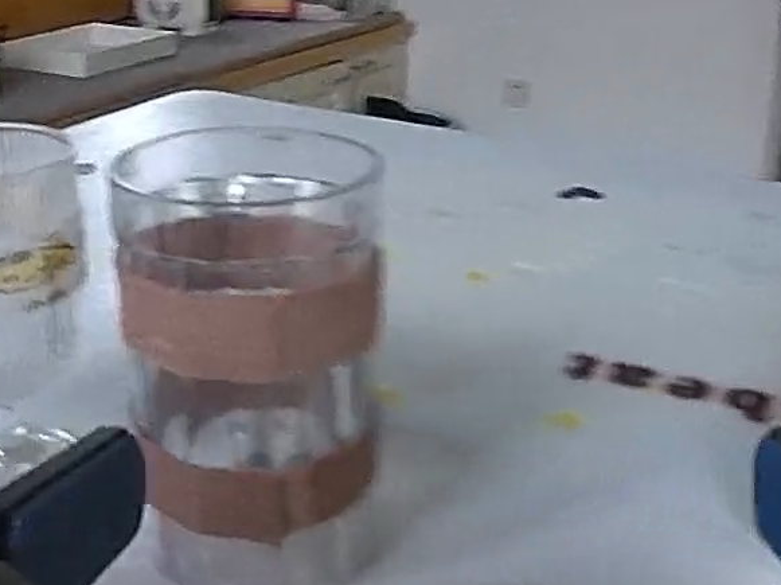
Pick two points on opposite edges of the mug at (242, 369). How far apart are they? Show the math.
Physical size ≈ 6.5 cm
Edges: (138, 372), (375, 366)
Size in pixels = sqrt((375 - 138)^2 + (372 - 366)^2) = 237 px
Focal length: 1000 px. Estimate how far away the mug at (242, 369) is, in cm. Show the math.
Distance from the camera = focal length * physical size / size in pixels = 1000 * 6.5 / 237 = 27.4 cm
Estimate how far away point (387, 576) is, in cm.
29.3
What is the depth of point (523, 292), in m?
0.510
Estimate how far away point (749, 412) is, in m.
0.396
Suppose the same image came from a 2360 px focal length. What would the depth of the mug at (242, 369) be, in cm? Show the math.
Distance from the camera = focal length * physical size / size in pixels = 2360 * 6.5 / 237 = 64.7 cm
